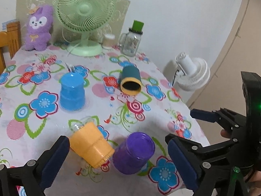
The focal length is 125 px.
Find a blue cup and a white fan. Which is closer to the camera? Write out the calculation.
Blue cup: at (72, 93), depth ≈ 26.1 cm
White fan: at (191, 71), depth ≈ 74.1 cm
Comparison: 26.1 < 74.1
Closer to the camera: blue cup
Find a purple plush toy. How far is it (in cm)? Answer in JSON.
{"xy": [38, 27], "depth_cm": 39.4}
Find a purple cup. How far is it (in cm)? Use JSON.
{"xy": [133, 154], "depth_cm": 18.0}
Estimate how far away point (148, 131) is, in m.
0.318
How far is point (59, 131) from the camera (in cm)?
25.5
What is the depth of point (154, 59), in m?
0.844
